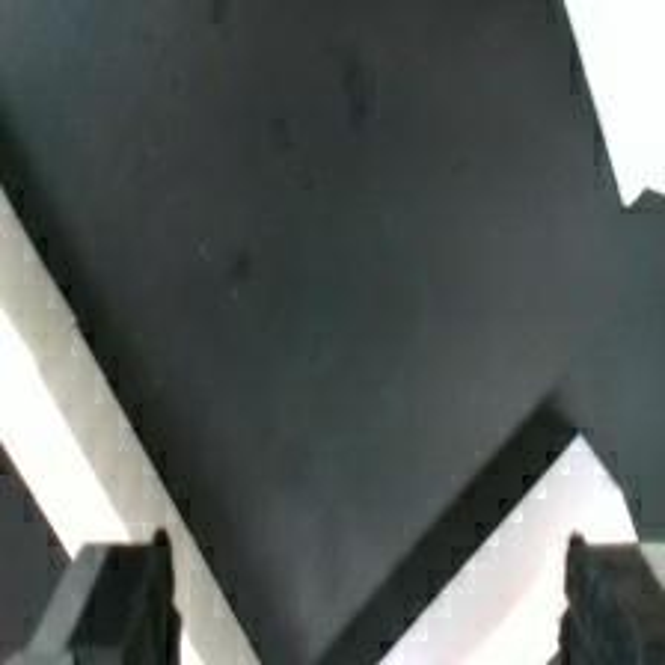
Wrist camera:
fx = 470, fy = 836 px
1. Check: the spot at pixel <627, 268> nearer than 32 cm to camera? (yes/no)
yes
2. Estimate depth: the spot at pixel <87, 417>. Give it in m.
about 0.176 m
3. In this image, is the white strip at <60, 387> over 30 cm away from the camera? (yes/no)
no
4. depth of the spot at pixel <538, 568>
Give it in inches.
about 7.4 in
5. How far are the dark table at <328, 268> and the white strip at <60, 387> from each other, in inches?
about 4.0 in
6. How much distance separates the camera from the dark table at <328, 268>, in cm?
about 18.9 cm
